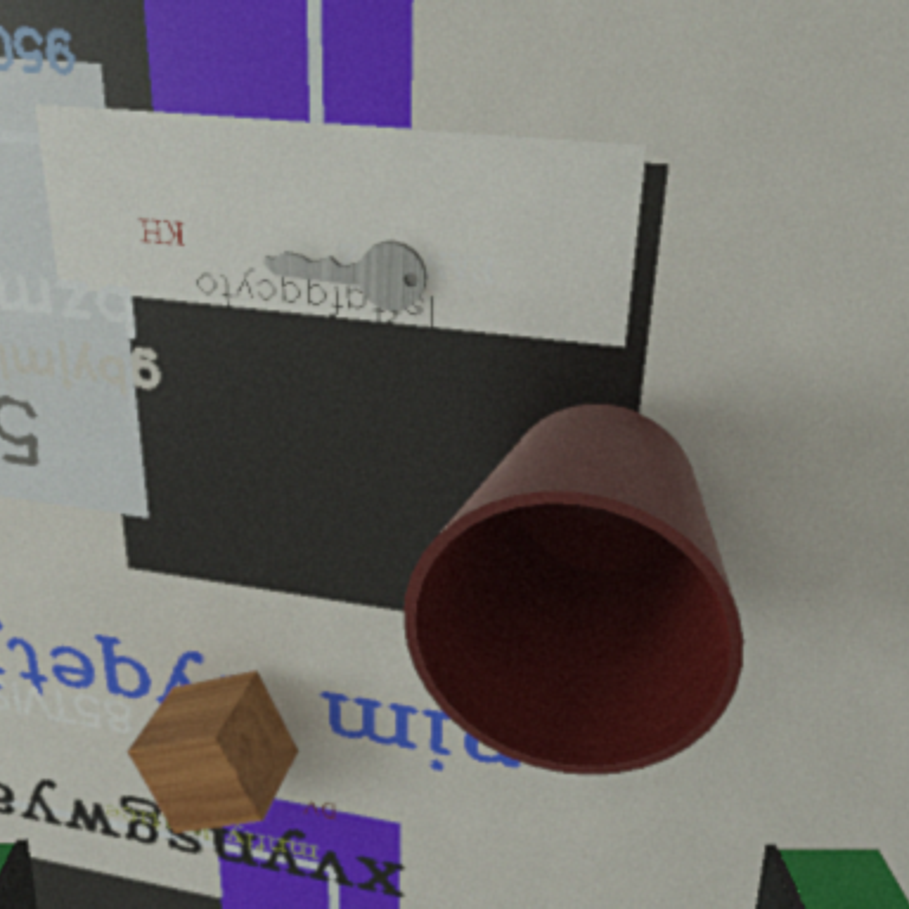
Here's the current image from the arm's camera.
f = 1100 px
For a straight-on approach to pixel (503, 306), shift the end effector 3 cm to the right and 4 cm up.
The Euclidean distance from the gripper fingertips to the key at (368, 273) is 19 cm.
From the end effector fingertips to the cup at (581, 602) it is 18 cm.
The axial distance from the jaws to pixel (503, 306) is 18 cm.
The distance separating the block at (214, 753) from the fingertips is 22 cm.
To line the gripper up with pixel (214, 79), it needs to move 5 cm to the left.
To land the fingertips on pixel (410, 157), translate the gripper 0 cm to the right, 8 cm up and 18 cm forward.
